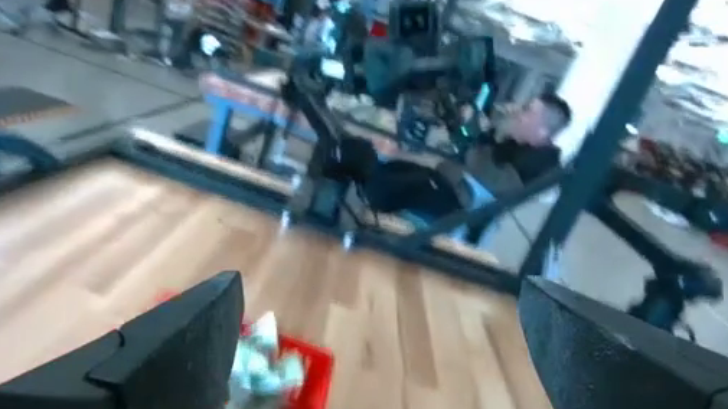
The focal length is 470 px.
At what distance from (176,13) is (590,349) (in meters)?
4.386

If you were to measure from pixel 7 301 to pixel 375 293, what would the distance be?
0.424 meters

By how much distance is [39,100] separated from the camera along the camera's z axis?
305.1 cm

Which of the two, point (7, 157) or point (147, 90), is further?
point (147, 90)

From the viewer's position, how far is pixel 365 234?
776 mm

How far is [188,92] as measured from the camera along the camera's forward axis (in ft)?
12.594

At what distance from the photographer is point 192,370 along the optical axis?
0.268 feet

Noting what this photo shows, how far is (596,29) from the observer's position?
299.2 centimetres

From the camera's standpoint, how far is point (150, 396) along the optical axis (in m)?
0.068

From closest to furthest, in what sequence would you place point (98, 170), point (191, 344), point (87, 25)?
point (191, 344) → point (98, 170) → point (87, 25)

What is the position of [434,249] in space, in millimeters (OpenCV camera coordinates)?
(124, 81, 828)

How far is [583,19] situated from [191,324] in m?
3.450

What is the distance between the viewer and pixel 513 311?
748mm

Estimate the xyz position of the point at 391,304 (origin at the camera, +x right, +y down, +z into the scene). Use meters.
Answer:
(0.037, 0.138, 0.641)

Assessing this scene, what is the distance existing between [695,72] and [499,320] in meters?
1.430

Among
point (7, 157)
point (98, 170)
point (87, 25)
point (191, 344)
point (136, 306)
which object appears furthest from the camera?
point (87, 25)

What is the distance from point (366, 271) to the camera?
0.706m

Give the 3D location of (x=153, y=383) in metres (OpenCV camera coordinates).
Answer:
(-0.032, 0.028, 0.069)

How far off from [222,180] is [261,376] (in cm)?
51.1

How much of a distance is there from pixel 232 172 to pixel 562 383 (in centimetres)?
79.4

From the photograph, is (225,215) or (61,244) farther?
(225,215)

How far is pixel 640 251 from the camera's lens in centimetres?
89.8

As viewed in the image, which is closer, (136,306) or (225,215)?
(136,306)
